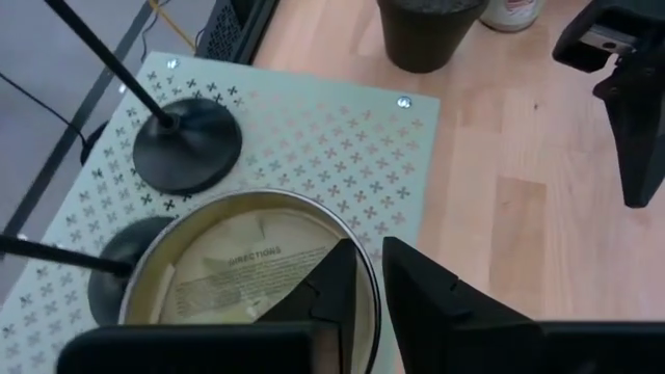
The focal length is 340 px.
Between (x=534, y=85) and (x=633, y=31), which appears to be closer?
(x=633, y=31)

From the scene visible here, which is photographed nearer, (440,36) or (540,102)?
(440,36)

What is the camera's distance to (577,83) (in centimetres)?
37.5

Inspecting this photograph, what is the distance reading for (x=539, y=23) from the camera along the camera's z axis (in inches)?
16.13

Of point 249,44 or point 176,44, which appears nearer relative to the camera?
point 249,44

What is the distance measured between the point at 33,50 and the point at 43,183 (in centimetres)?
75.4

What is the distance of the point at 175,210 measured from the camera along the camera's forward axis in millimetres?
201

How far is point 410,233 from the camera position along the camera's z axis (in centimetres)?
18.6

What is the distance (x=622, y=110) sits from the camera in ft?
0.645

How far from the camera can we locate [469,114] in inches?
14.52

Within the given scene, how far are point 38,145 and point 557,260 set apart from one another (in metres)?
1.816

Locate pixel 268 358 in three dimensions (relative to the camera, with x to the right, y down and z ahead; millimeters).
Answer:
(-7, 18, 36)

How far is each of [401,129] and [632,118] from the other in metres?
0.130

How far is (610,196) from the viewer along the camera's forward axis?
325 millimetres

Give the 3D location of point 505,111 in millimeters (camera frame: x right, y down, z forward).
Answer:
(187, -86, 368)

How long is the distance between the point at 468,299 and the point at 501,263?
0.913 feet

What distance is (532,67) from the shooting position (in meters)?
0.387
